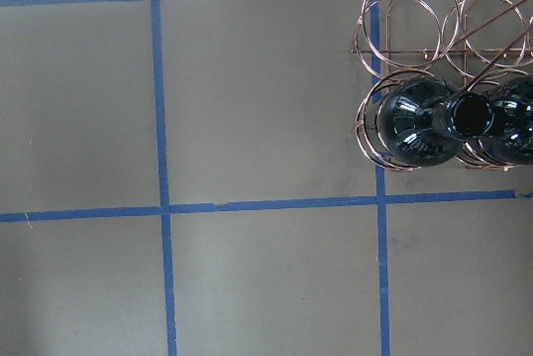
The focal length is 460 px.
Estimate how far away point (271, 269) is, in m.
0.527
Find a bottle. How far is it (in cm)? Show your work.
Location: (426, 118)
Edges: (406, 81), (458, 152)
Size in pixels = √((458 - 406)² + (152 - 81)²) = 88 px
Real size ≈ 6.7 cm
Depth = focal length × real size / size in pixels = 460 × 6.7 / 88 = 35.0 cm
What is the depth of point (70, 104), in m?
0.512
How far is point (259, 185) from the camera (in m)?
0.521
